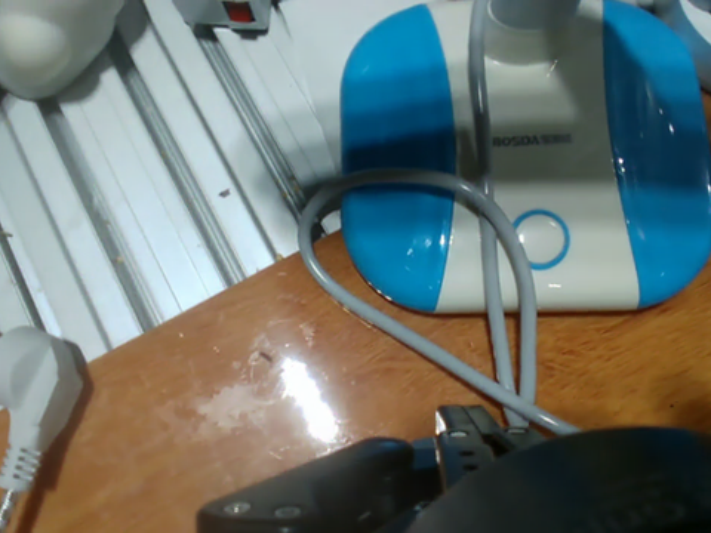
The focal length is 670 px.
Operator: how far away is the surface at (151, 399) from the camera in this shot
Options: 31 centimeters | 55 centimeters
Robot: 31 centimeters
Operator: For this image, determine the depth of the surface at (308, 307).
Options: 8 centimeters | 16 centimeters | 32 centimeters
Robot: 32 centimeters
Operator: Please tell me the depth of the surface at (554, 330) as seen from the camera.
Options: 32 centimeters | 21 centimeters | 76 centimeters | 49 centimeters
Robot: 32 centimeters
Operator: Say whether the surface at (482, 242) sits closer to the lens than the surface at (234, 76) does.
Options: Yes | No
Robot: Yes
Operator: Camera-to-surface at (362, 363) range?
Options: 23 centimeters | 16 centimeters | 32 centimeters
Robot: 32 centimeters
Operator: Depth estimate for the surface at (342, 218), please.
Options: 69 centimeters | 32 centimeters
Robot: 32 centimeters
